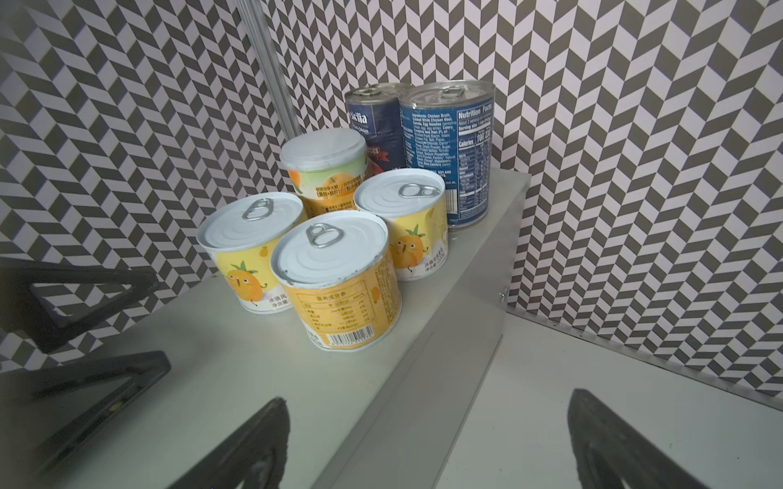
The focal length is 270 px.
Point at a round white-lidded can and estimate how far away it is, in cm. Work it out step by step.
Position in the image: (243, 230)
Opposite edges: (238, 299), (256, 195)
Span in pixels = sqrt((256 - 238)**2 + (299 - 195)**2) = 106 px
True span ~ 8.5 cm
Distance from the camera = focal length * true span / span in pixels = 270 * 8.5 / 106 = 21.7 cm
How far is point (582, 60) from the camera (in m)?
0.36
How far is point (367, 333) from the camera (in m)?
0.18
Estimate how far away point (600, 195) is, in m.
0.44
